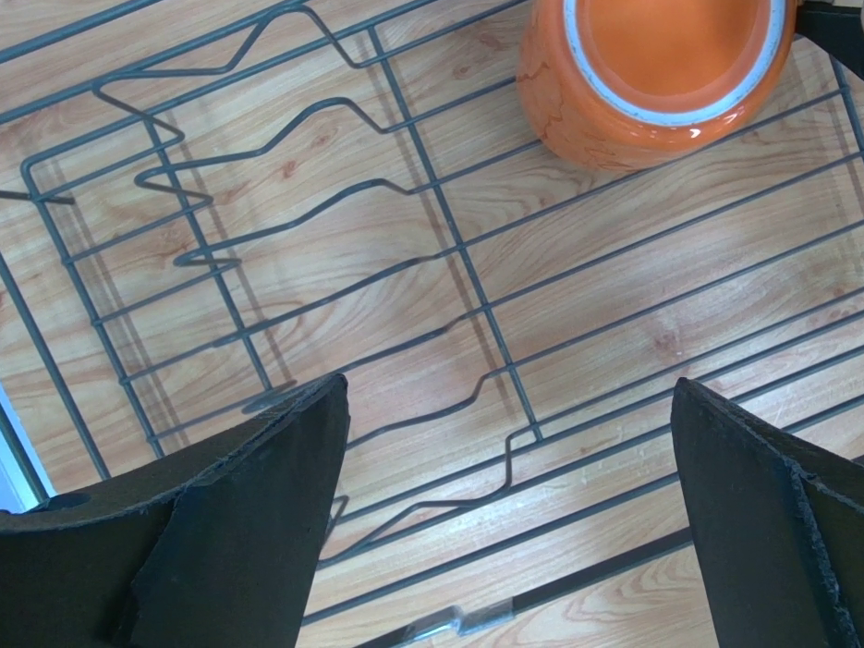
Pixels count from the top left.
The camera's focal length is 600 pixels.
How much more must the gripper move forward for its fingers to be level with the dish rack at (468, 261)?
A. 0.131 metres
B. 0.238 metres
A.

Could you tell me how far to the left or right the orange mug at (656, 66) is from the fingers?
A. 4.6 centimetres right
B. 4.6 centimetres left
A.

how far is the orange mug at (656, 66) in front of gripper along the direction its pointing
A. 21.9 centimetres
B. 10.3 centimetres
B.

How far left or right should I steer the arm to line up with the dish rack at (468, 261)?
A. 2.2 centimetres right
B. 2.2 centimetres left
B.

